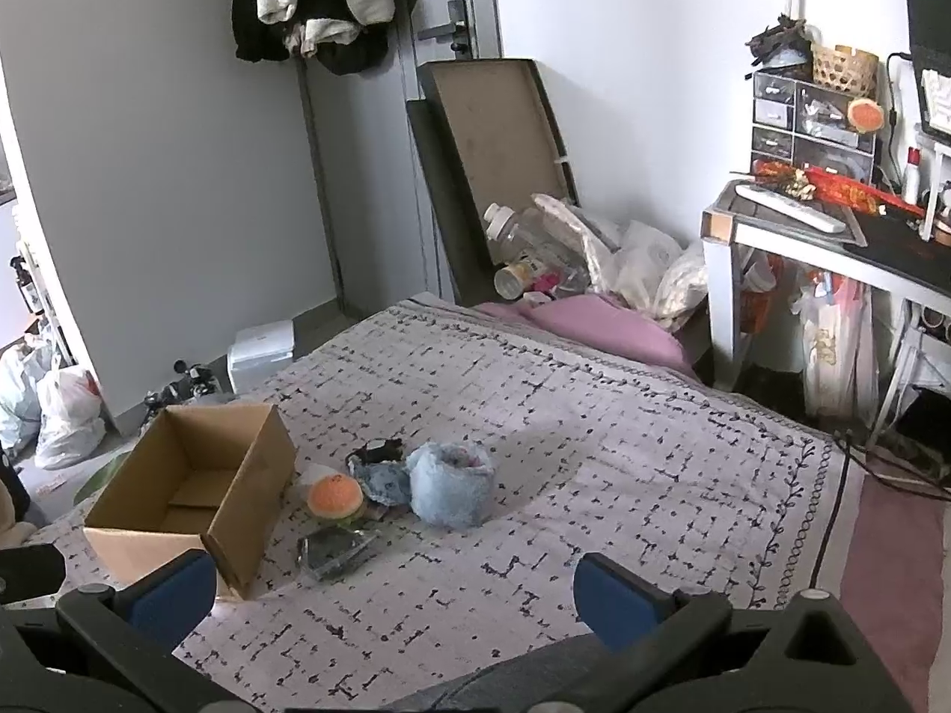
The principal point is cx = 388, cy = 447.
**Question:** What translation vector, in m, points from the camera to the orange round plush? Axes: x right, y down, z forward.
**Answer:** (-0.057, 0.075, 0.534)

